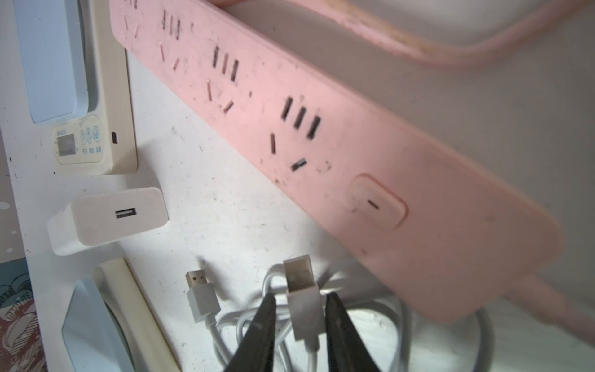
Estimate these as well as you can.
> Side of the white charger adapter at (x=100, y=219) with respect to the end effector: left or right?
left
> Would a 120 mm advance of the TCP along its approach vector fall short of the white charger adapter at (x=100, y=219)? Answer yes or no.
no
